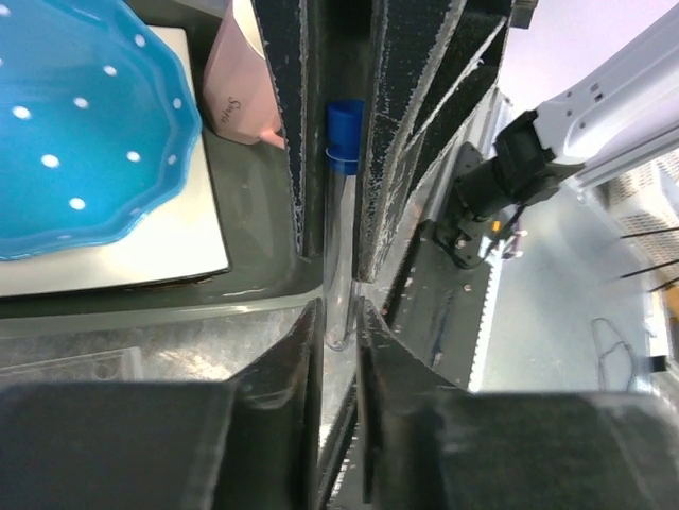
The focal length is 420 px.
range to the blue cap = 4.0 in
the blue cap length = 0.7 in
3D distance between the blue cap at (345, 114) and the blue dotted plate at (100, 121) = 9.2 in
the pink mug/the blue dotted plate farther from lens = The pink mug
